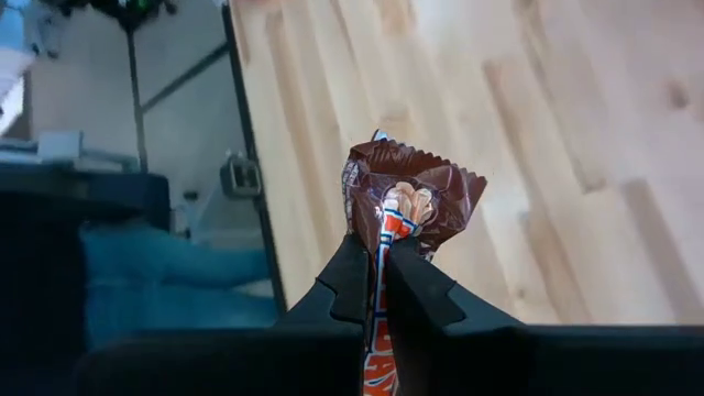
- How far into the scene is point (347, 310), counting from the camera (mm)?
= 64
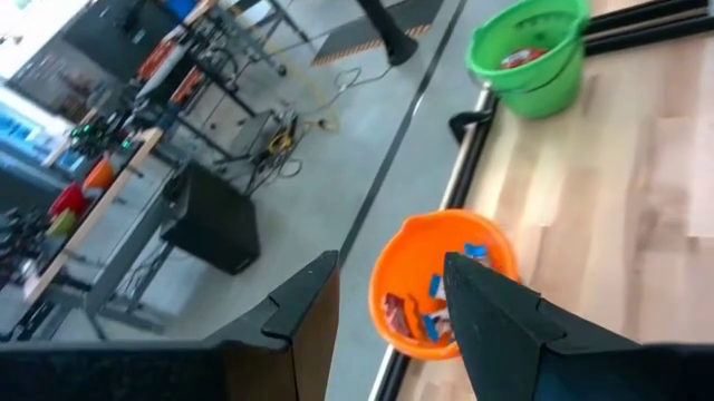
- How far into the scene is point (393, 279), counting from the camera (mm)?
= 454
